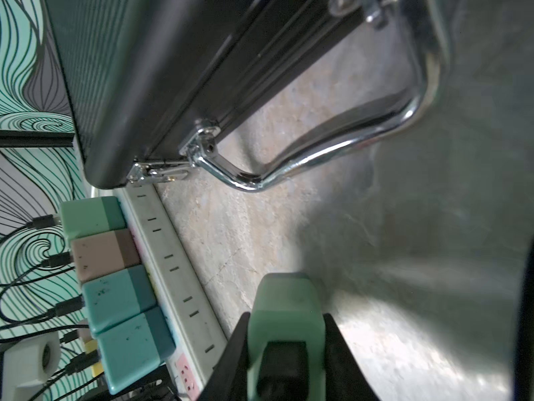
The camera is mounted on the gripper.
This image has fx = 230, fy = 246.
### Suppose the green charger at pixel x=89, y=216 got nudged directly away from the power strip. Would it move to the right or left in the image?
left

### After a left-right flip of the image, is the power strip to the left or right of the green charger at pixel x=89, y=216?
left

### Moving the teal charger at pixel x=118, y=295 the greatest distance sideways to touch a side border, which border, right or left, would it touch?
right

